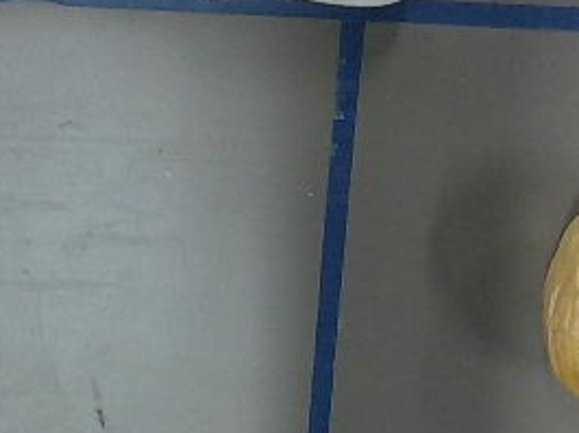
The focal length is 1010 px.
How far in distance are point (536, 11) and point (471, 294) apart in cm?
12.6

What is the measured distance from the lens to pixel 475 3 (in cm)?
43.4

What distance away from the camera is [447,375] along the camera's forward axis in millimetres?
465

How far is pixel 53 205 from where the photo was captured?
436mm

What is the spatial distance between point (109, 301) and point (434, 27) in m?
0.185

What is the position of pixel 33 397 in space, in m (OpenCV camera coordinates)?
(-0.117, 0.083, 0.452)

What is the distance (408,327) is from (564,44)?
0.140 metres

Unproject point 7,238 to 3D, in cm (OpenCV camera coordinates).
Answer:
(-12.4, 1.0, 43.6)

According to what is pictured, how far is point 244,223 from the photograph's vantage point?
0.447 metres

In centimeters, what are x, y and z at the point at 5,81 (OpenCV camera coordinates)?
(-12.1, -5.8, 42.4)

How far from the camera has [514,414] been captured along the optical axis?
0.469 m

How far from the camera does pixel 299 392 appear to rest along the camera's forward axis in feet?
1.543

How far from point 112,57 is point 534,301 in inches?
8.50

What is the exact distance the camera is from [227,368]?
46.2 centimetres

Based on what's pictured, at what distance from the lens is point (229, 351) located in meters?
0.461

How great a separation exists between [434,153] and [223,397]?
147mm

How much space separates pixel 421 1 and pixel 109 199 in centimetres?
15.8

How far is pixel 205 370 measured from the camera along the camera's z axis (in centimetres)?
46.1
